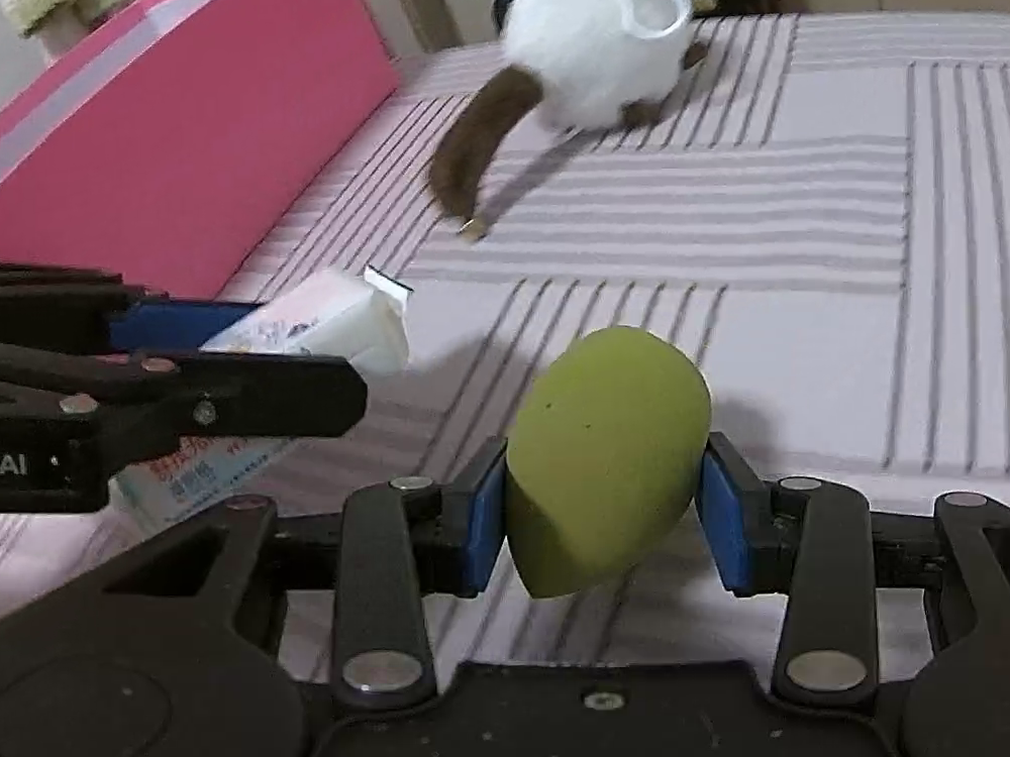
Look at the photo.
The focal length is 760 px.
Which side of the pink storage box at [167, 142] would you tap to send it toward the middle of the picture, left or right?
left
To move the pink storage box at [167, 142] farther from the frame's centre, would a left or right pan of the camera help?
right
